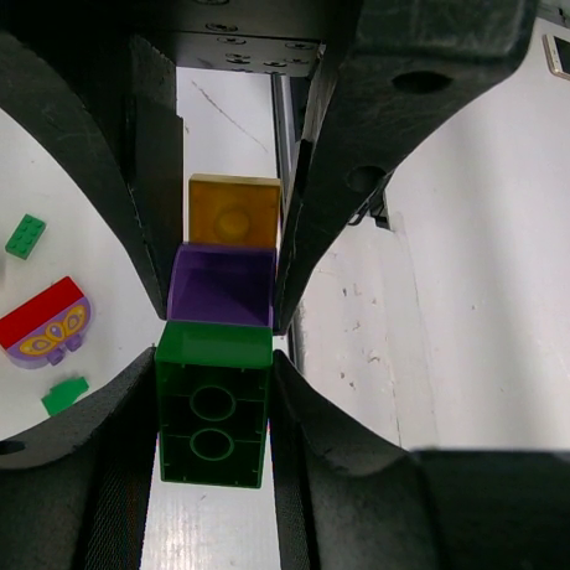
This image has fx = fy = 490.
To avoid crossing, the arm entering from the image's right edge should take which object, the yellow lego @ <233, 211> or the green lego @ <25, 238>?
The yellow lego
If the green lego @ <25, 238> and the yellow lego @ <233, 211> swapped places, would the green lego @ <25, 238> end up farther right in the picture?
Yes
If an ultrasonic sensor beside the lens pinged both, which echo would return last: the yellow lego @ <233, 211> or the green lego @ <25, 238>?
The green lego
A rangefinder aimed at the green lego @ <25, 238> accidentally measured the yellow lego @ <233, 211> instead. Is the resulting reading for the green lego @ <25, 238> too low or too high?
Too low
